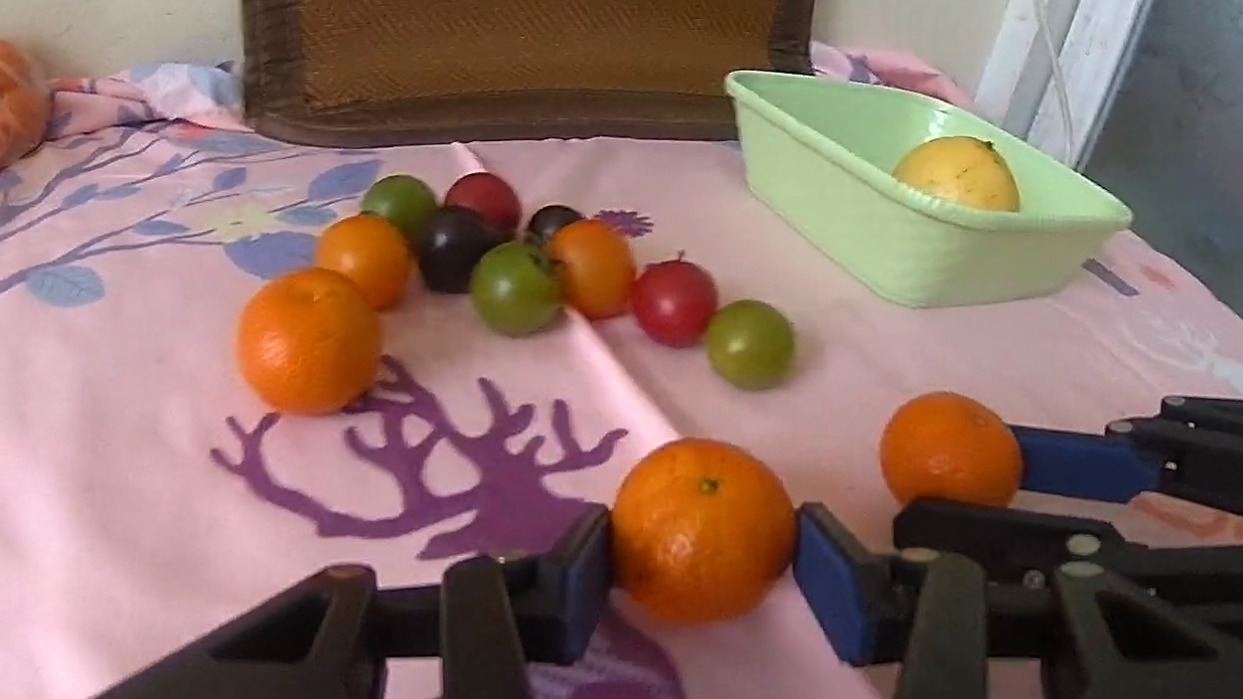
Can you confirm whether the orange near (703,519) is narrower than 8 cm? Yes or no? -> yes
To drag the light green square bowl near (820,142) across to the orange near (703,519), does it go up or down in the image? -> down
Compared with the orange near (703,519), is the light green square bowl near (820,142) farther from the camera or closer to it? -> farther
Which direction must the light green square bowl near (820,142) be moved, horizontally, to be centred in the photograph? -> left
